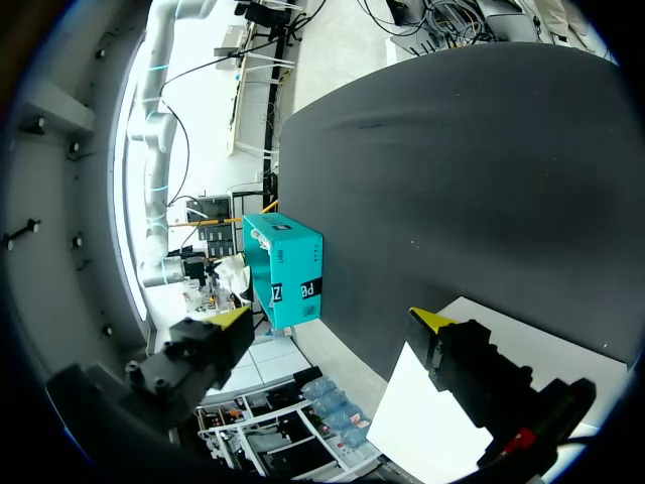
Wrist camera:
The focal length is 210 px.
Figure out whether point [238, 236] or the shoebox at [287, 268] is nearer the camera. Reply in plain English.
Between the shoebox at [287, 268] and point [238, 236], the lens is nearest to the shoebox at [287, 268].

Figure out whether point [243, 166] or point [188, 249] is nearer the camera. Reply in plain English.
Between point [188, 249] and point [243, 166], the lens is nearest to point [188, 249].

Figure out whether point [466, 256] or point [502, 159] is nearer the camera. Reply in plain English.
Between point [502, 159] and point [466, 256], the lens is nearest to point [502, 159].

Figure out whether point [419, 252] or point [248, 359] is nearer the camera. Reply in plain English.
Between point [248, 359] and point [419, 252], the lens is nearest to point [419, 252].

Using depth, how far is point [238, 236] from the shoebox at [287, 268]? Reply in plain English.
Taking depth into account, point [238, 236] and the shoebox at [287, 268] are 2.80 m apart.

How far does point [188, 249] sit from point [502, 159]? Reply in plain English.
The actual distance between point [502, 159] and point [188, 249] is close to 2.94 m.

